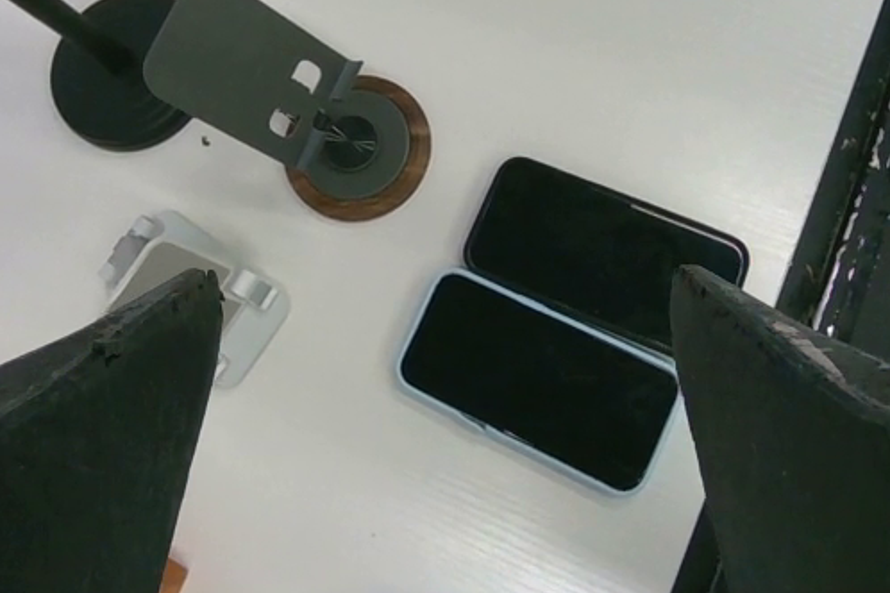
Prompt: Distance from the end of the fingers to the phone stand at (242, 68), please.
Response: 27.5 cm in a straight line.

